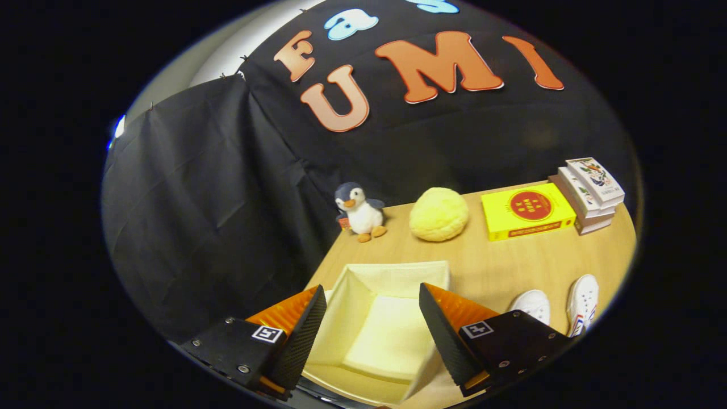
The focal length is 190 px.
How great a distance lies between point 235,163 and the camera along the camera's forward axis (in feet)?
2.20

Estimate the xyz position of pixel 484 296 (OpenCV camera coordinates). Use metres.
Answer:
(0.226, 0.194, 0.284)

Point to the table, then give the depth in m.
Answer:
[512,261], 0.311 m

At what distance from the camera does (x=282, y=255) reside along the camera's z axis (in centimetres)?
81.7

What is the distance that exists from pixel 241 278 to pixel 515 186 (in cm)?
116.6

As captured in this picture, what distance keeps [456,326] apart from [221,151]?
99.8cm

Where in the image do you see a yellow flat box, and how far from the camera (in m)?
[527, 211], 0.347 m

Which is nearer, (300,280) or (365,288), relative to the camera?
(365,288)

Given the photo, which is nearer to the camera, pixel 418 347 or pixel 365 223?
pixel 418 347

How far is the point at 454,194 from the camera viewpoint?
0.45m

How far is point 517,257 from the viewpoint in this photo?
311 mm

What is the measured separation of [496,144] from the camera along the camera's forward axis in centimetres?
49.0

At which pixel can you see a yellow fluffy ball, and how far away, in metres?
[438, 214], 0.429 metres

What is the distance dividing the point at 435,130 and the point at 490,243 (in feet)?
1.50

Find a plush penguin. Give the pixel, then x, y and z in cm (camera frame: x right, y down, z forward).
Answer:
(359, 212), at (-3.5, 0.3, 59.5)

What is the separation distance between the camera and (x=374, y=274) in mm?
311

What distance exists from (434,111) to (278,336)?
0.69 metres

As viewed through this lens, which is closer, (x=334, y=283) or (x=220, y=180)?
(x=334, y=283)

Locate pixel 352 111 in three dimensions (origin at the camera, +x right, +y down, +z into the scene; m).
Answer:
(-0.068, -0.455, 0.633)

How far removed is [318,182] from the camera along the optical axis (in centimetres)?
93.2

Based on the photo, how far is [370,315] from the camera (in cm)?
36.0

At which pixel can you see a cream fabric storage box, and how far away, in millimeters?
[392, 272], 287 millimeters
